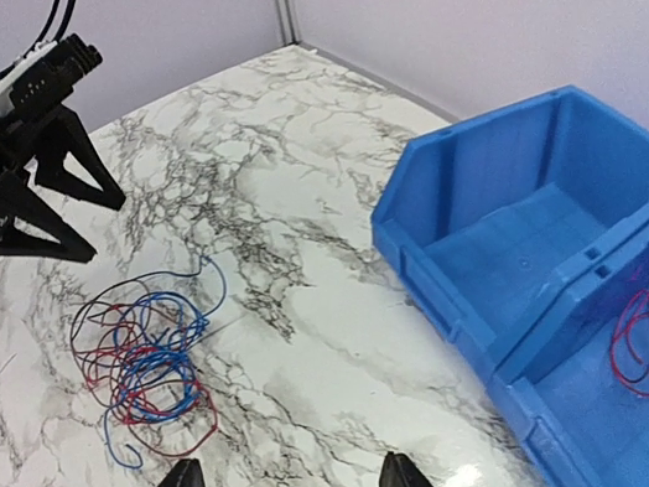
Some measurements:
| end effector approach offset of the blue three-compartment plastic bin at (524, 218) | 28.3 cm. |
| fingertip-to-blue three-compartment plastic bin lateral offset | Right by 22.4 cm. |
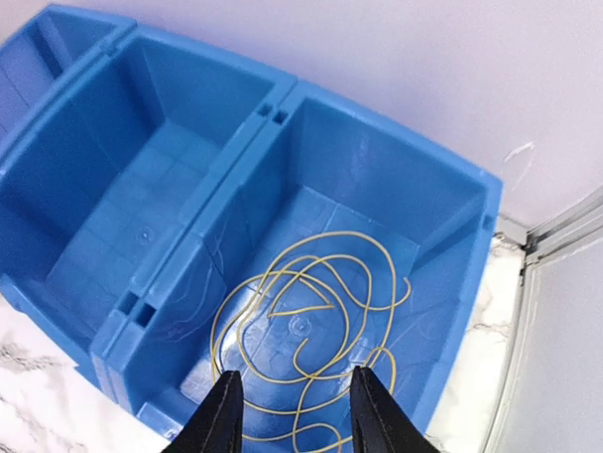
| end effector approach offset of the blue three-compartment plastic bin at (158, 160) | 23.6 cm. |
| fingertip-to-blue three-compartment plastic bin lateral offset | Left by 12.9 cm. |
